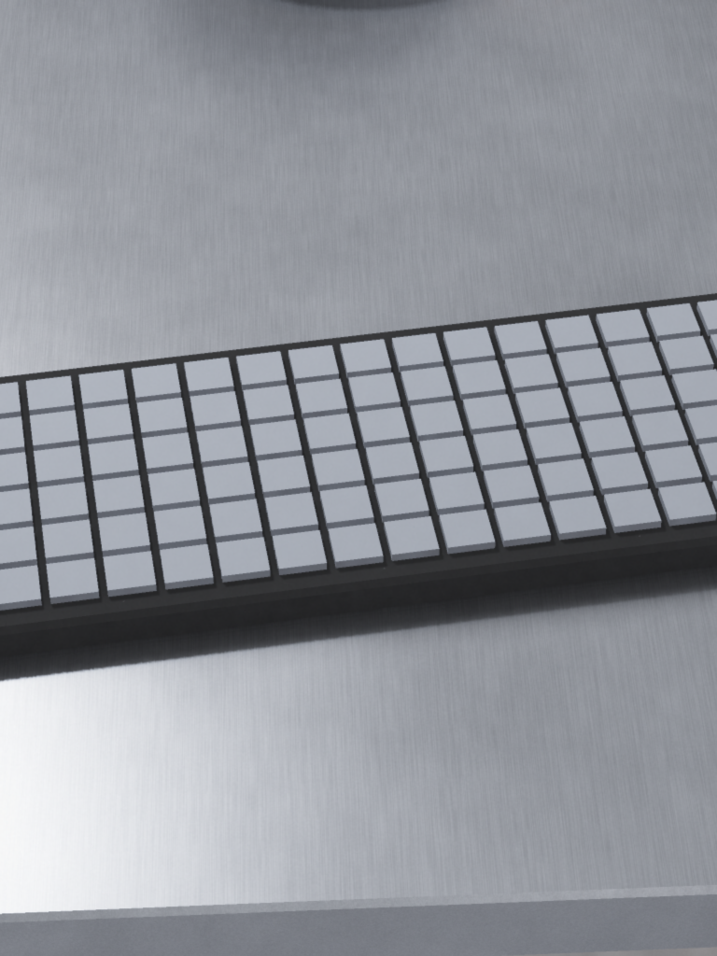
The spot at pixel 289,652 sits 0.90 m from the camera.
The Euclidean distance from the spot at pixel 156,386 to the spot at pixel 353,314 measures 0.09 m.
From the lens, the spot at pixel 324,462 is about 0.95 m away.
The spot at pixel 563,426 lies at roughly 0.96 m from the camera.
In this image, the depth of the spot at pixel 544,404 is roughly 0.97 m.
Relative to the camera, the spot at pixel 353,314 sits at a depth of 1.03 m.
The spot at pixel 544,404 and the spot at pixel 480,755 are 0.15 m apart.
